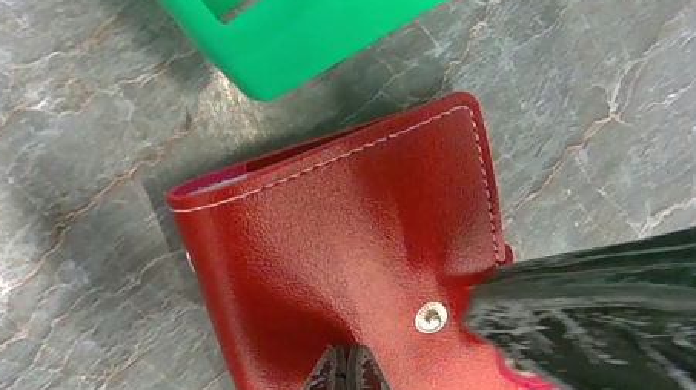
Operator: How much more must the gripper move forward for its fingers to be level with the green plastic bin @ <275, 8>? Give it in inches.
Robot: 0.4 inches
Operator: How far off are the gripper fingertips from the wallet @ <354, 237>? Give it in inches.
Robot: 1.3 inches
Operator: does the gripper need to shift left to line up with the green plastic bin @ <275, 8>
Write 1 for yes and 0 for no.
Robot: 1
